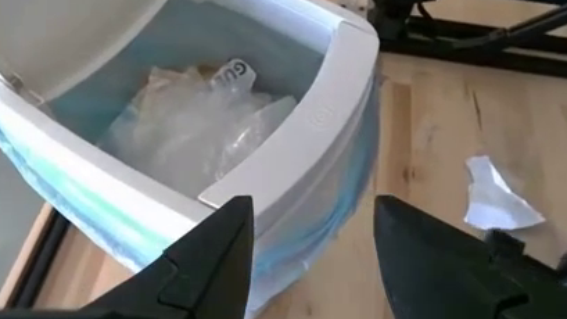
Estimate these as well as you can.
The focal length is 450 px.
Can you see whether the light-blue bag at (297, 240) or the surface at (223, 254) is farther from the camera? The light-blue bag at (297, 240)
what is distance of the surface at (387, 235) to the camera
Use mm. About 96 millimetres
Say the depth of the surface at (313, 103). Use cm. About 25.0 centimetres
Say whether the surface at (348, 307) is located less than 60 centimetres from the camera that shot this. Yep
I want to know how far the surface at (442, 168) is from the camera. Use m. About 0.605 metres
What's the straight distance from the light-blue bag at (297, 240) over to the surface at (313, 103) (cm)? About 8.0 centimetres
